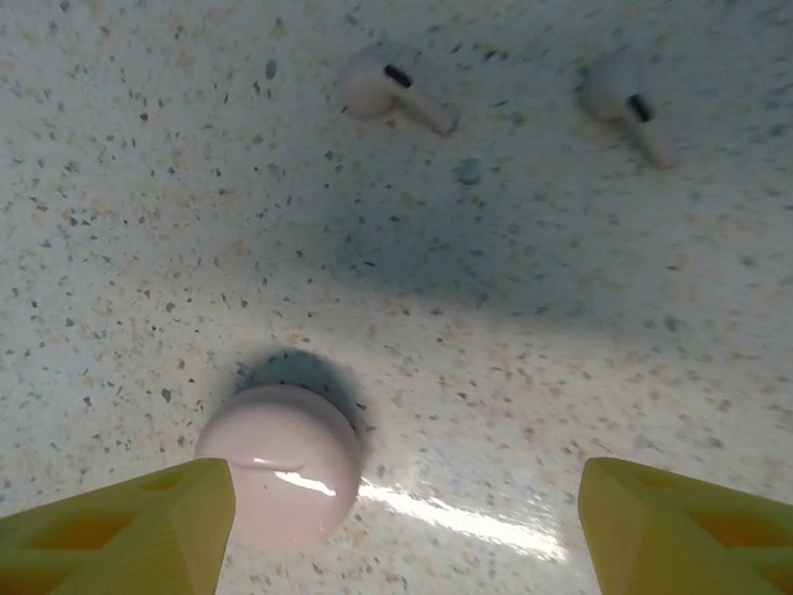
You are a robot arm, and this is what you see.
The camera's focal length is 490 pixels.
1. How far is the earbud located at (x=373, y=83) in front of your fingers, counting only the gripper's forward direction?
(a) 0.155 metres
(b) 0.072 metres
b
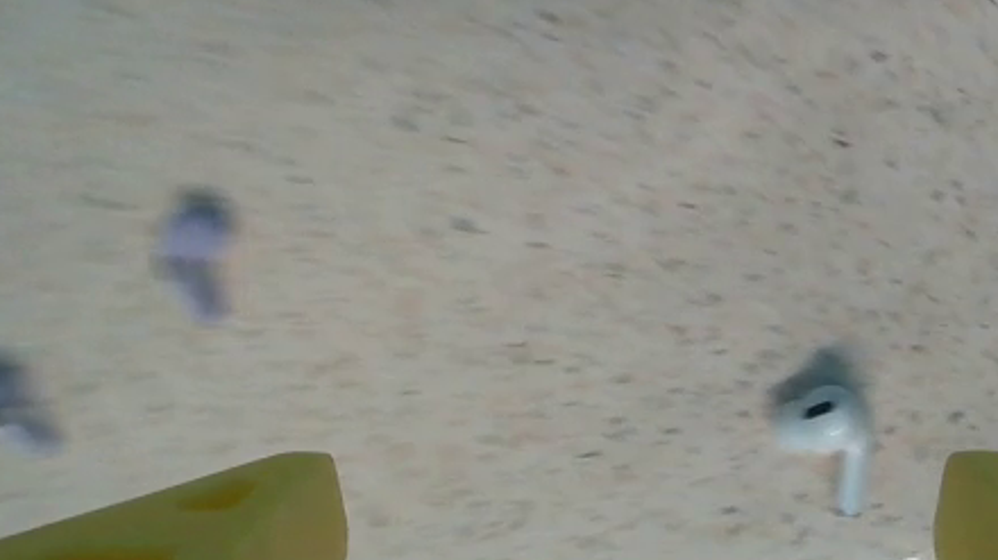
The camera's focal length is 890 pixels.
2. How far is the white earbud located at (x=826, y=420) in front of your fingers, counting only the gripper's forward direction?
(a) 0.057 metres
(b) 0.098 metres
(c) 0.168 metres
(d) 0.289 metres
b
